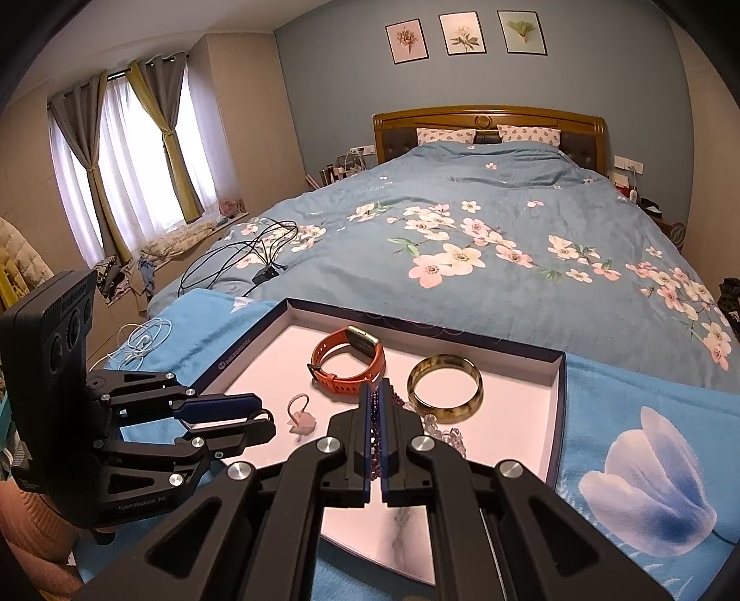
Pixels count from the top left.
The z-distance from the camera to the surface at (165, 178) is 1.8 m.
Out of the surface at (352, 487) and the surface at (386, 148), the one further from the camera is the surface at (386, 148).
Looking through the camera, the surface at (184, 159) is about 1.9 m away.
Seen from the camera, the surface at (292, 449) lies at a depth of 0.2 m.
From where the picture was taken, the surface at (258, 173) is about 2.3 m away.
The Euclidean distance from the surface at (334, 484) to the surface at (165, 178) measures 2.8 m.
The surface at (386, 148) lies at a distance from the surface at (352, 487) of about 2.4 m.
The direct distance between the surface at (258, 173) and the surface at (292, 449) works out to 2.7 m.
